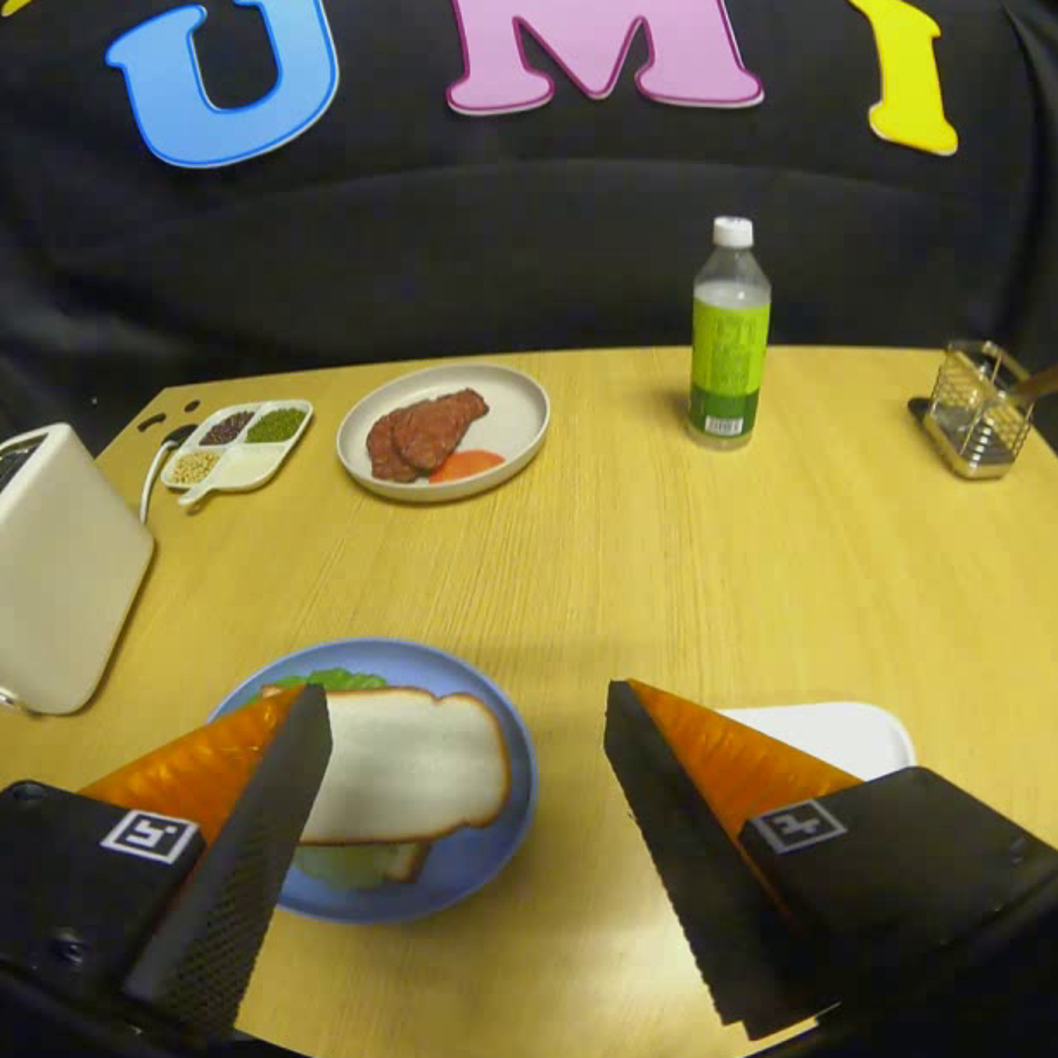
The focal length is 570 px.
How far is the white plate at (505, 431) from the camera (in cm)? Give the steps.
Physical span ≈ 20.5 cm
Opposite edges: (338, 454), (548, 412)
Span in pixels = √((548 - 338)² + (454 - 412)²) = 214 px
Distance from the camera = focal length × physical span / span in pixels = 570 × 20.5 / 214 = 54.6 cm
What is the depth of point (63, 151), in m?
0.527
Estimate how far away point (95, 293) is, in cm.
71.5
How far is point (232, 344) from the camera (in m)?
0.765
